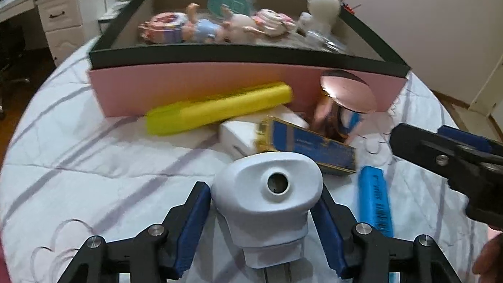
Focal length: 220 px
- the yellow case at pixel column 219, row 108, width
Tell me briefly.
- I'd say 0.017 m.
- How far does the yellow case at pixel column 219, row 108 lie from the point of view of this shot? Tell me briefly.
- Roughly 0.141 m from the viewpoint.
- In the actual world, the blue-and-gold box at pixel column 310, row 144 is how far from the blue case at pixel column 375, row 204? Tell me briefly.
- Roughly 0.062 m in a straight line.
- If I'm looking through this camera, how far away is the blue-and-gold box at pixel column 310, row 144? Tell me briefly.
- Somewhere near 0.131 m.
